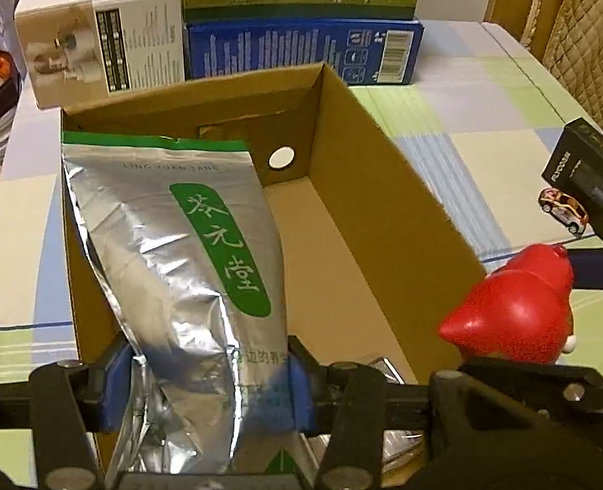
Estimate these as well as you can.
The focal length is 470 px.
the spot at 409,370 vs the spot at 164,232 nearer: The spot at 164,232.
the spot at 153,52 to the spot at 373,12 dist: 25.6 cm.
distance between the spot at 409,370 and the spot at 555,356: 20.3 cm.
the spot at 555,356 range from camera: 15.4 cm.
